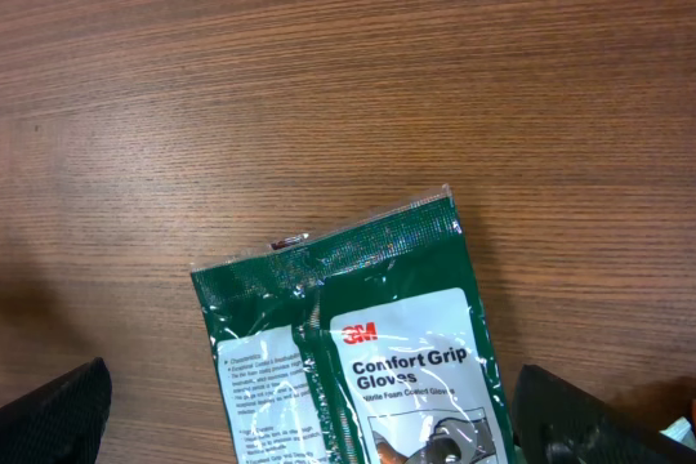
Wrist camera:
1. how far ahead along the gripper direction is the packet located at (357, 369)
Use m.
Along the tool axis, the packet located at (357, 369) sits beyond the tool tip by 0.071 metres.
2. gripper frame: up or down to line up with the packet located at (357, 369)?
To aim directly at the packet located at (357, 369), the end effector must shift, in its own frame, down.
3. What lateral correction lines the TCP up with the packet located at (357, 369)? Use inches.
Relative to the jaws, the side-to-side position of the packet located at (357, 369) is 0.8 inches right.
